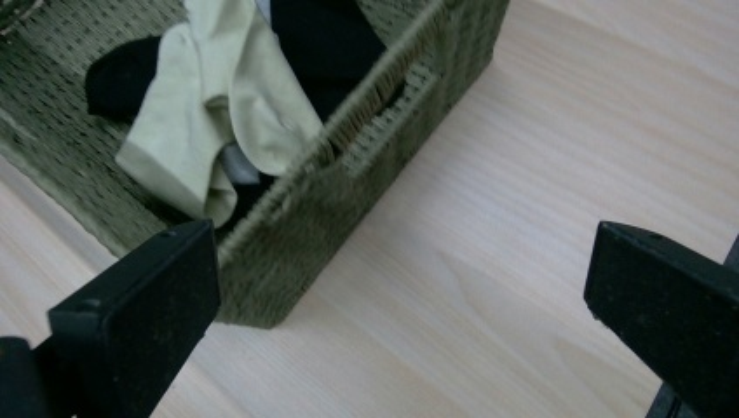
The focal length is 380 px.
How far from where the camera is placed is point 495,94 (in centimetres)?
28.0

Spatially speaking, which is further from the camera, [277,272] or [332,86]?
[332,86]

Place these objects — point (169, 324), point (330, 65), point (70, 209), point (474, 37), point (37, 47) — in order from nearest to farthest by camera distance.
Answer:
point (169, 324) → point (70, 209) → point (474, 37) → point (330, 65) → point (37, 47)

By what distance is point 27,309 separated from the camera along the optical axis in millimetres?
267

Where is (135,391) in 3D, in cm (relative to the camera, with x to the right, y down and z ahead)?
(-3.7, 2.9, 6.0)

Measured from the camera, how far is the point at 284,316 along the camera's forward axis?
0.241 metres

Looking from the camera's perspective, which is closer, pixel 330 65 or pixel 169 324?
pixel 169 324

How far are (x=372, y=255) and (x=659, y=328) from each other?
0.187 metres

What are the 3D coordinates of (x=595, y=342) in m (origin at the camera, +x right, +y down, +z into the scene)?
(0.133, 0.079, 0.222)

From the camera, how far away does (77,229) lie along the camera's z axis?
0.282 m

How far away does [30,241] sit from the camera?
284 millimetres

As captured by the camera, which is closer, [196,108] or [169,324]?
[169,324]

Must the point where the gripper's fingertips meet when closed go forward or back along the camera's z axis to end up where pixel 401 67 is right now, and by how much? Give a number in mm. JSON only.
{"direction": "forward", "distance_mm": 55}

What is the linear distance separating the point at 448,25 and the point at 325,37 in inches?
5.65

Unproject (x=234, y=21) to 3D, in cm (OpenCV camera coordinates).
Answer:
(-8.9, -12.4, 25.1)

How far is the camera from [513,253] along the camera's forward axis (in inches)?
9.55

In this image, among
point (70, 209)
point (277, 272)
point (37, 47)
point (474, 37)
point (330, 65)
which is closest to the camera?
point (70, 209)

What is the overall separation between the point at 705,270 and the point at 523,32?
28.1 centimetres

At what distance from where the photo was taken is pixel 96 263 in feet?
0.889

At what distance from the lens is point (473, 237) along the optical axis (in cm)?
24.8

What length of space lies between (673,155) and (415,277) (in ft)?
0.631

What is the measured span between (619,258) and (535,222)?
175mm

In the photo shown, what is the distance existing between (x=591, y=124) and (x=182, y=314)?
284mm

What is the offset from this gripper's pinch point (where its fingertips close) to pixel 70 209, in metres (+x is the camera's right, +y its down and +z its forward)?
(-0.129, -0.006, 0.039)

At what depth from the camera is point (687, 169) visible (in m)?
0.248

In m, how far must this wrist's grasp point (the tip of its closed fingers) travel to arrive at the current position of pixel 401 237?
0.142

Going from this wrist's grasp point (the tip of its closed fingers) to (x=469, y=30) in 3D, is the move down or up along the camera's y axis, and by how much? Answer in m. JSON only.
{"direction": "up", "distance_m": 0.105}
